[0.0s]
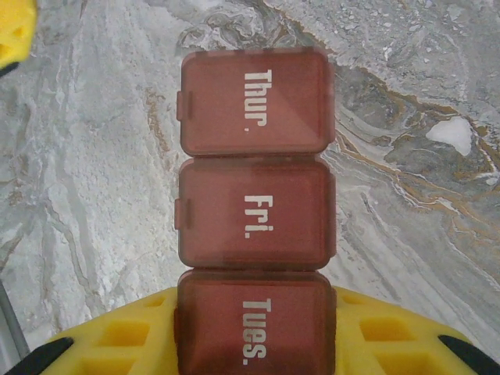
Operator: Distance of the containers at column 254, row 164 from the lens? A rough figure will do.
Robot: 8 centimetres, roughly.
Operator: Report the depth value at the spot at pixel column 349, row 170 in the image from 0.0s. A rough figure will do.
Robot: Its depth is about 17 centimetres.
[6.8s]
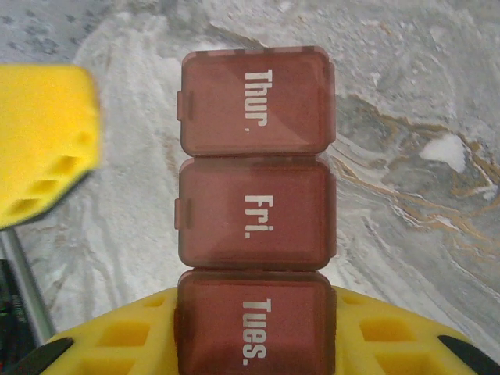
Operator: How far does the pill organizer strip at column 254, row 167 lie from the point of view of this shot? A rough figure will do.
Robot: Depth: 8 centimetres.
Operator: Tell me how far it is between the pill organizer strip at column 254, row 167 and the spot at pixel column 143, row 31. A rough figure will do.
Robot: I get 38 centimetres.
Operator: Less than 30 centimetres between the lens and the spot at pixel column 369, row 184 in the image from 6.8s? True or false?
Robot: True.
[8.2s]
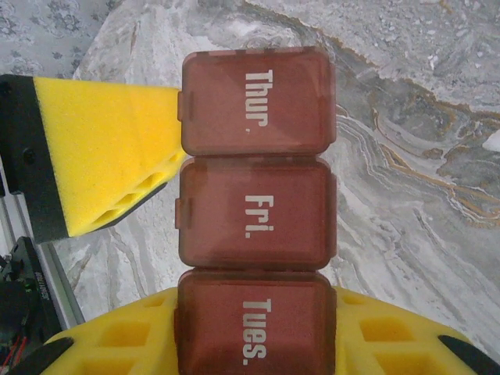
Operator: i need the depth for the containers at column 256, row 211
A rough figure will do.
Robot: It's 8 centimetres away.
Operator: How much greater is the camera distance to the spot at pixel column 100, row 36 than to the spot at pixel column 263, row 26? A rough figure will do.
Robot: Close to 19 centimetres.
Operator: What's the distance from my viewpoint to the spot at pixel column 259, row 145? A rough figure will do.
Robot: About 8 centimetres from the camera.
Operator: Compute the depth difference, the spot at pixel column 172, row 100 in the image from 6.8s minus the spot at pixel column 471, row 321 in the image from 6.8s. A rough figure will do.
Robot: It's 17 centimetres deeper.
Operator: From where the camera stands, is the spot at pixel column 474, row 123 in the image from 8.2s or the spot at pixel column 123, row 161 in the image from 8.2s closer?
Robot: It looks like the spot at pixel column 123, row 161 in the image from 8.2s is nearer.
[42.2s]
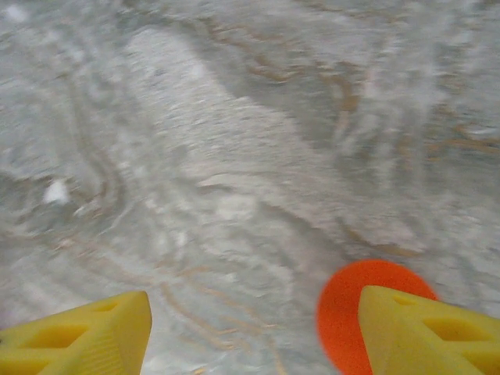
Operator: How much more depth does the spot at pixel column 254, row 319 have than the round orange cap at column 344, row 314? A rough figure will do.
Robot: Approximately 3 centimetres.
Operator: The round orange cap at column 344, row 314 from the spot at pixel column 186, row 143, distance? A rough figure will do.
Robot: That's roughly 13 centimetres.
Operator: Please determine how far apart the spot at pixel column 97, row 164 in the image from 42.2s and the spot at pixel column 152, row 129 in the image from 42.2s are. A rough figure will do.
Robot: approx 5 centimetres
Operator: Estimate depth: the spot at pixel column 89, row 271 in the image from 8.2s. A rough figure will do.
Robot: Close to 30 centimetres.
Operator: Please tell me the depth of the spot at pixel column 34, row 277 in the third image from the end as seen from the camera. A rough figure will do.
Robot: Around 34 centimetres.
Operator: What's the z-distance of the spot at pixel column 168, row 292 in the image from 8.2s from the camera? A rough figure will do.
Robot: Depth: 9 centimetres.
